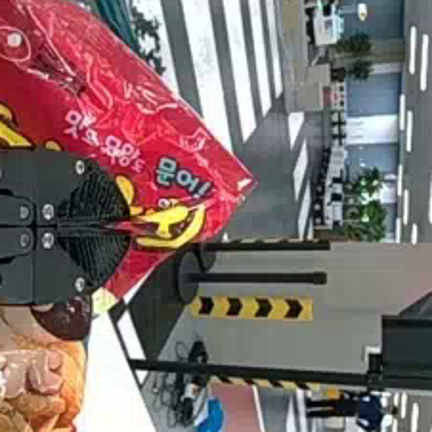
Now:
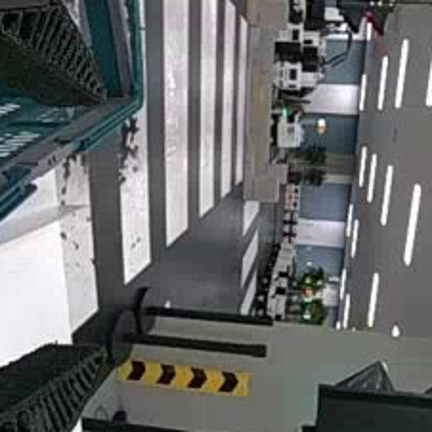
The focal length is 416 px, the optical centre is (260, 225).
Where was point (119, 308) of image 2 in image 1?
[181, 251]
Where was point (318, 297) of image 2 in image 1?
[375, 198]
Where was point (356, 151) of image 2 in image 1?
[404, 34]
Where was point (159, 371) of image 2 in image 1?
[227, 305]
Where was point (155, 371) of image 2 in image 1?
[223, 305]
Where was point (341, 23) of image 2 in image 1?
out of view
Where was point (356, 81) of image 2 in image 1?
out of view
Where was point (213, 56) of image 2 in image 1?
out of view
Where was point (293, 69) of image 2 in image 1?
out of view
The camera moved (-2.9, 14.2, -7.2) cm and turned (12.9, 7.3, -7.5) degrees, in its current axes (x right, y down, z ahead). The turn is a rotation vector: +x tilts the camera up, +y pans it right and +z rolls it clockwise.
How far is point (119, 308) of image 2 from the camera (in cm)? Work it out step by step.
In image 1: (181, 251)
Lens distortion: small
Corrected for the turn = (181, 251) rotated by (-12.9, -7.3, 7.5) degrees = (111, 335)
Disparity in y = 335 − 308 = 27 px
Pixels from centre = 335 − 225 = 110 px
Depth = (focal length × move down − pixels from centre × move ahead) / disparity = (416 × 14.2 − 110 × (-7.2)) / 27 = (5907.2 − (-792)) / 27 = 6699.2 / 27 = 248.1 cm
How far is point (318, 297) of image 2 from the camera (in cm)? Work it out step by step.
In image 1: (375, 198)
Lens distortion: small
Corrected for the turn = (375, 198) rotated by (-12.9, -7.3, 7.5) degrees = (317, 303)
Disparity in y = 303 − 297 = 6 px, too small to triangulate
Depth ≈ 1094.4 cm
